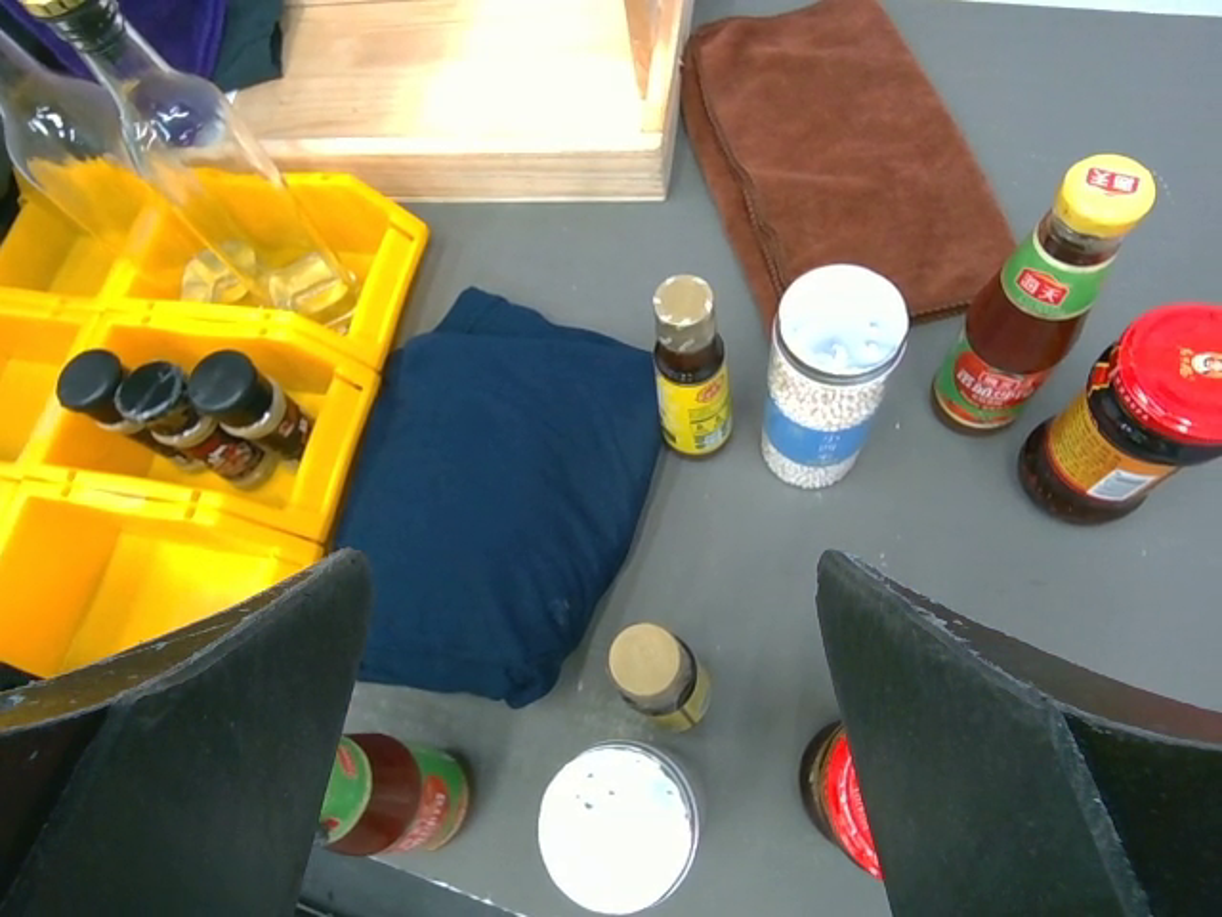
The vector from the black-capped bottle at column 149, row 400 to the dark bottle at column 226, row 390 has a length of five centimetres.
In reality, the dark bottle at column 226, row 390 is four centimetres wide.
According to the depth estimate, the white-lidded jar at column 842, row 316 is thirty-three centimetres from the camera.
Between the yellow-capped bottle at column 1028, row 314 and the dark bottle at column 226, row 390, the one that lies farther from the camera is the dark bottle.
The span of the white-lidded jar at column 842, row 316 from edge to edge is five centimetres.
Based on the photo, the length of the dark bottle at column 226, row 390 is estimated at eight centimetres.
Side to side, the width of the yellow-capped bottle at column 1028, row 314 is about five centimetres.
